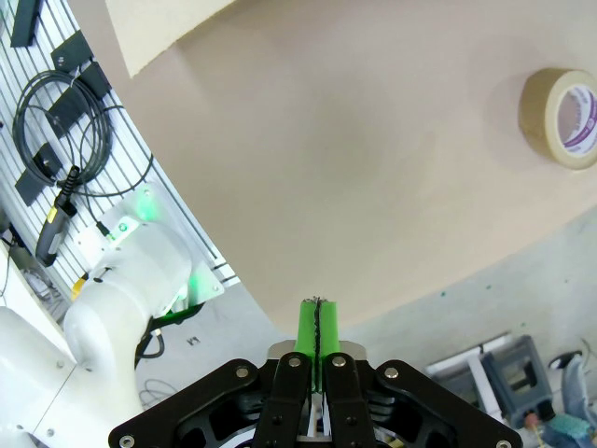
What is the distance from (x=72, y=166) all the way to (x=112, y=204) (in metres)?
0.11

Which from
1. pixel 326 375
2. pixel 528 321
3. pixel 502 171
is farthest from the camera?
pixel 528 321

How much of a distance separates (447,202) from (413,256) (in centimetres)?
7.7

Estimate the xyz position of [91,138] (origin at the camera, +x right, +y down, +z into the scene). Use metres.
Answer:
(-0.361, -0.162, 0.494)

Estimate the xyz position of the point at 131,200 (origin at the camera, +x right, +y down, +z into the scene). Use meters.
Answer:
(-0.293, -0.055, 0.536)

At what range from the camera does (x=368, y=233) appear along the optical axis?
15.05 inches

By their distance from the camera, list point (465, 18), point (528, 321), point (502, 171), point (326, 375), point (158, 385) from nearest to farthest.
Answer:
point (326, 375) → point (465, 18) → point (502, 171) → point (528, 321) → point (158, 385)

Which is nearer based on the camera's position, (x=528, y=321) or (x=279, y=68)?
(x=279, y=68)

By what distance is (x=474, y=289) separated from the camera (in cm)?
139.0

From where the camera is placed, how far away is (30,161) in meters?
0.49

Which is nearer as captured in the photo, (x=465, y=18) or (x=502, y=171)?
(x=465, y=18)

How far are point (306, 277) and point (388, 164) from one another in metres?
0.17

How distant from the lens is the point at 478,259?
38.8cm

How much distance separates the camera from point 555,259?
130.1 cm

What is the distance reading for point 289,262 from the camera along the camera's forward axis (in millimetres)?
403

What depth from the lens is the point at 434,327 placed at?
1.49 meters

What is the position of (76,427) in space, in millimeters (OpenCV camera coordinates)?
(-228, 201, 248)

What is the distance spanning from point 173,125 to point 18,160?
1.588ft

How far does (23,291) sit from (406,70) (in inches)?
33.15

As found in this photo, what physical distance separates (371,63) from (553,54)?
0.751ft

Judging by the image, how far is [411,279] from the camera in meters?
0.41

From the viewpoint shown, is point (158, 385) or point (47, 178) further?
point (158, 385)

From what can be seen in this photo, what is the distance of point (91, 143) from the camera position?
1.631 ft
